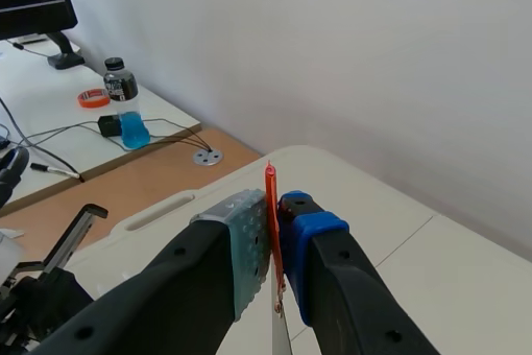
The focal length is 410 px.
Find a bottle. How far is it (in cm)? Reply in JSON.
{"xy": [121, 85], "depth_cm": 94.9}
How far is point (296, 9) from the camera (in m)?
0.741
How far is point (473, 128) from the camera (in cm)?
61.6
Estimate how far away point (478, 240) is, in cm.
52.4
